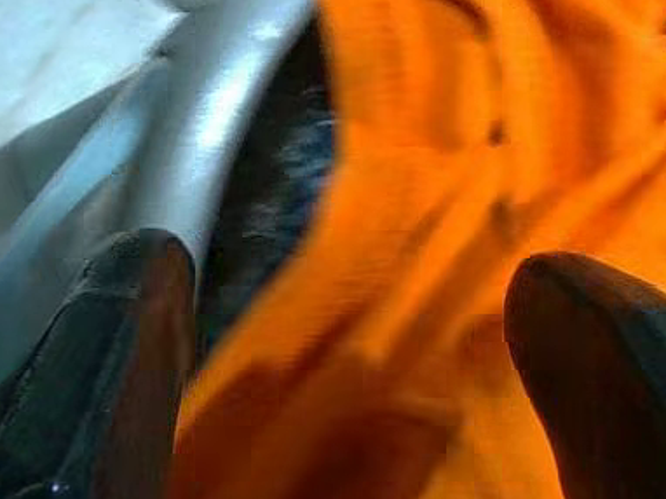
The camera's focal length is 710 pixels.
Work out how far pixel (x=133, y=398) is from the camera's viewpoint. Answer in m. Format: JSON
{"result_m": 0.070}
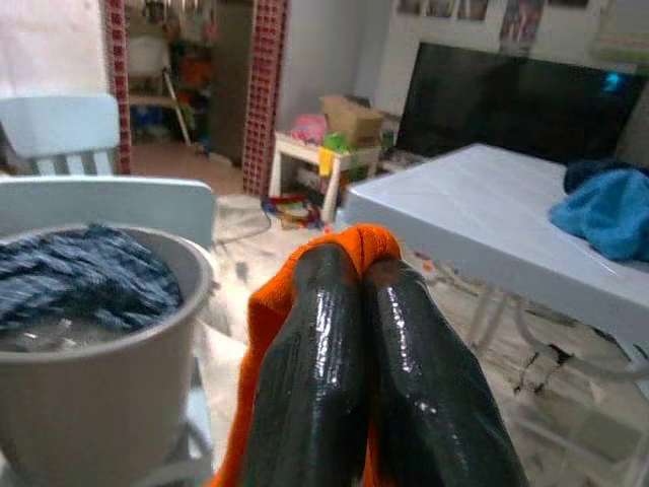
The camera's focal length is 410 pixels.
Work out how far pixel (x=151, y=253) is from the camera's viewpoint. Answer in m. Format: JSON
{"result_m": 0.678}
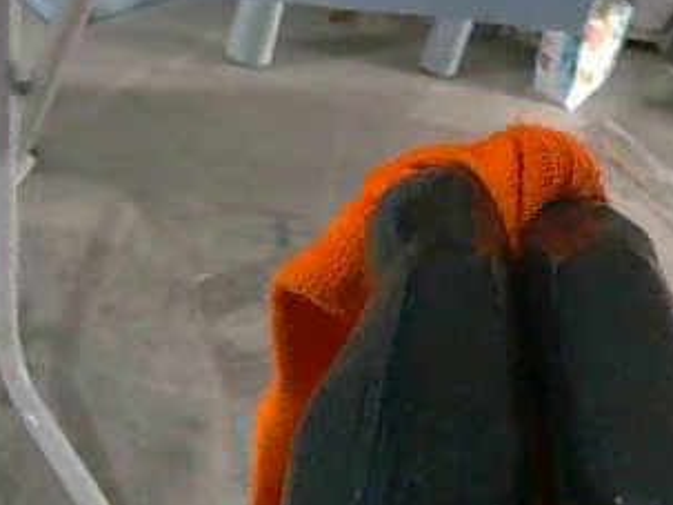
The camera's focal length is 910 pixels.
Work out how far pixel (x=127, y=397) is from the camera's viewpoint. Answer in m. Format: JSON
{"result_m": 1.071}
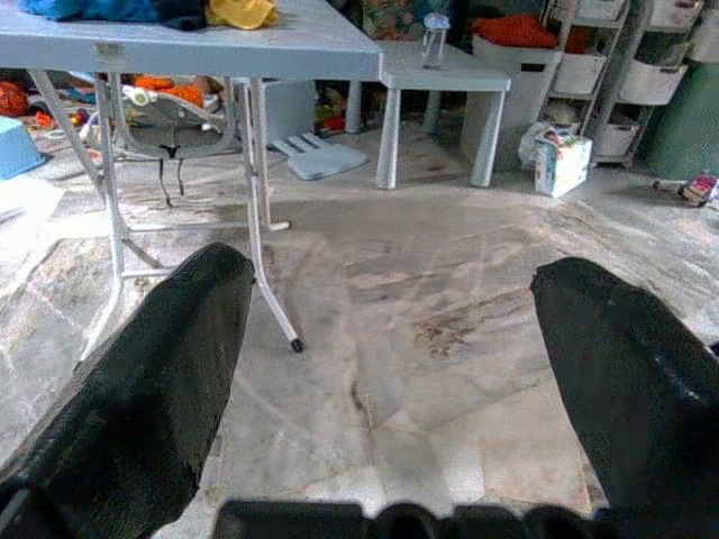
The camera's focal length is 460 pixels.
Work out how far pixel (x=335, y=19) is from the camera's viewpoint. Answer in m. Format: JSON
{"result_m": 0.880}
